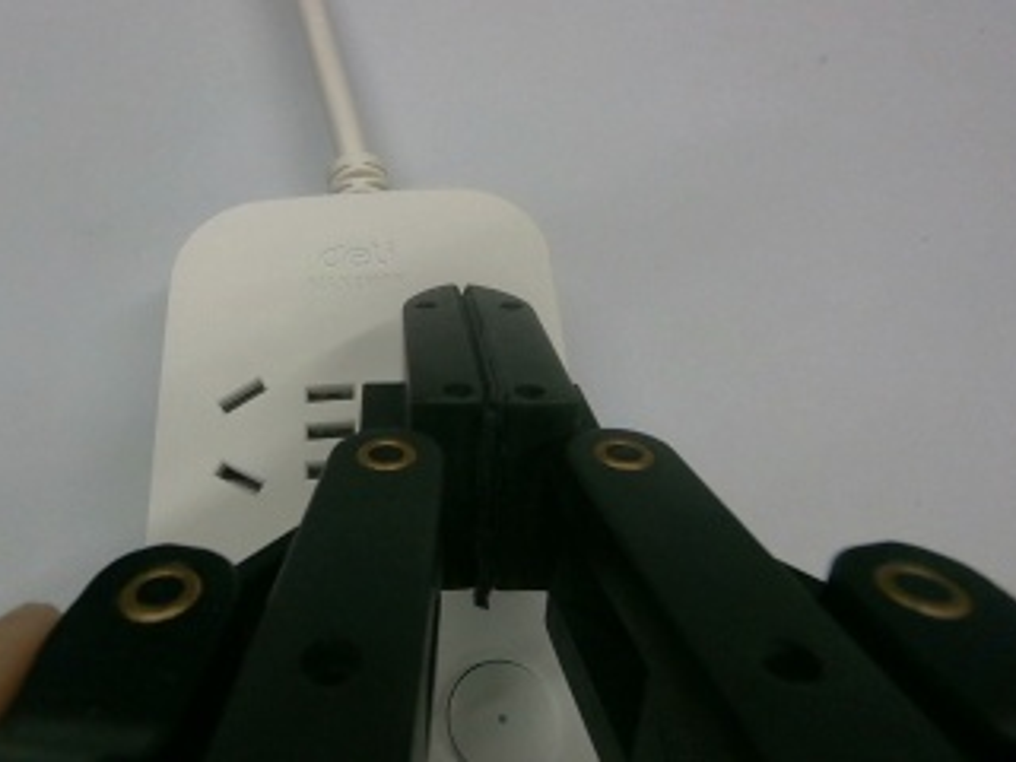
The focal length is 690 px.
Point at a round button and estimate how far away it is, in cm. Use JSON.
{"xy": [500, 715], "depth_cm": 9.1}
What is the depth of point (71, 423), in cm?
14.8
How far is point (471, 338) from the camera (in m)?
0.096
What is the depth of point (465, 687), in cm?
9.2
